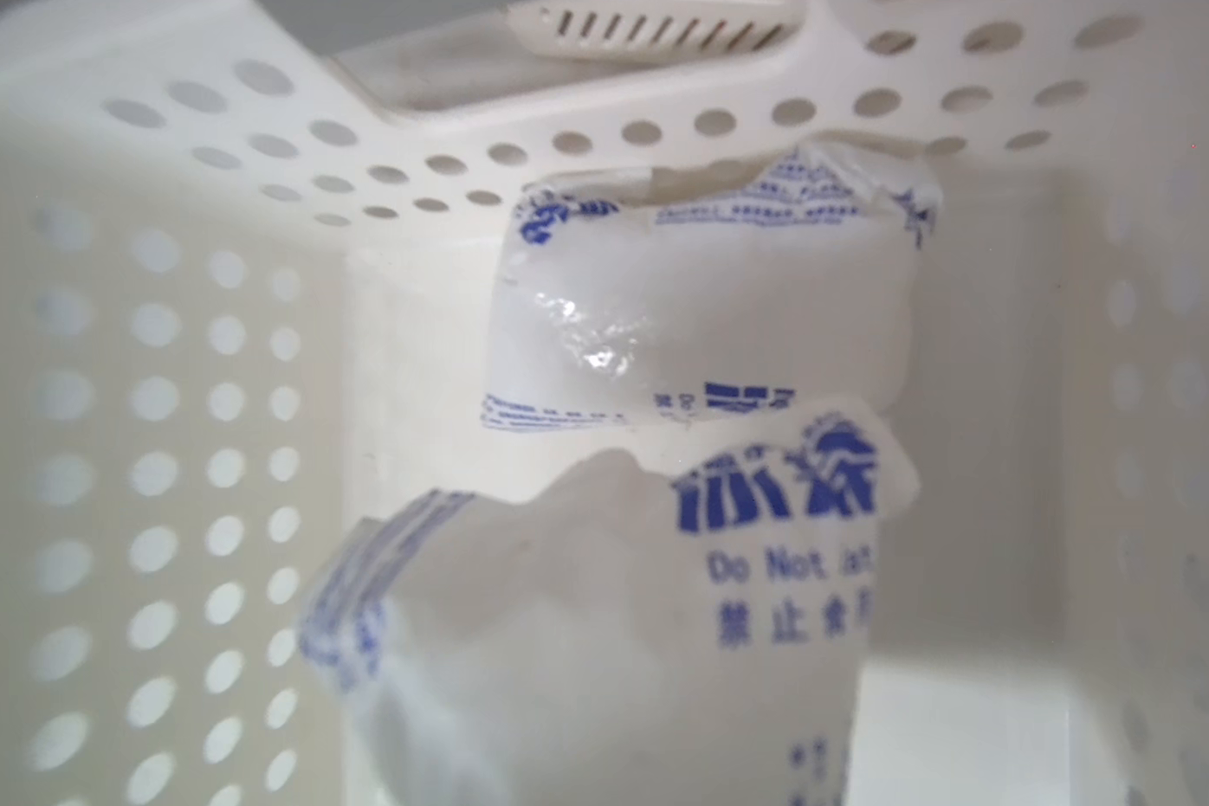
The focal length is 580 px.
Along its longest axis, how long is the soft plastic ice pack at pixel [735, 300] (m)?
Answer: 0.081
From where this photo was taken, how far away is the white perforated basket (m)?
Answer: 0.103
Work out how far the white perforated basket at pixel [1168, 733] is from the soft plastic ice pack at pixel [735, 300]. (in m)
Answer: 0.105
